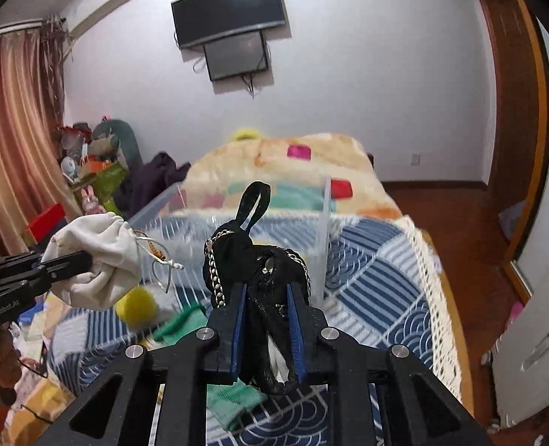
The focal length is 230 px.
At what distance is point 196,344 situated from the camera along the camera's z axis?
0.067 m

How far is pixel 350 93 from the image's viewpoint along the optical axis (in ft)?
4.353

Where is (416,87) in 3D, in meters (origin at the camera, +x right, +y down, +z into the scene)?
(1.024, -0.981, 1.214)

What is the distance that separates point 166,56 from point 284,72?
863mm

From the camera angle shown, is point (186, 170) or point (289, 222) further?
point (186, 170)

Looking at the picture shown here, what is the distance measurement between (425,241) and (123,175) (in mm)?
1890

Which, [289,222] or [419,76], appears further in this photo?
[419,76]

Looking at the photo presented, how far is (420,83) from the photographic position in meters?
1.192

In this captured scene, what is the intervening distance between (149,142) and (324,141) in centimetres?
144.9

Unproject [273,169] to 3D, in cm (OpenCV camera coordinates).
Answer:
(-0.4, -16.4, 70.7)

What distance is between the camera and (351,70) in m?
1.234

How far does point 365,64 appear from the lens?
1.195 metres

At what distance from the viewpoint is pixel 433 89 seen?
1193 millimetres

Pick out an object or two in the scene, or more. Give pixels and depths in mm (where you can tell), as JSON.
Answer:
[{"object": "clear plastic box", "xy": [323, 229]}, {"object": "yellow pompom", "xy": [138, 304], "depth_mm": 204}, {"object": "white cabinet", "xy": [533, 323]}, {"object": "blue patterned cover", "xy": [376, 285], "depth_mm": 220}]

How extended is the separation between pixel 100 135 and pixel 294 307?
82.55 inches

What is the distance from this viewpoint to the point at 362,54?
1.157 meters

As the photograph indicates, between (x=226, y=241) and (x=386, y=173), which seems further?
(x=386, y=173)

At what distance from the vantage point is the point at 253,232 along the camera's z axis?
0.342m
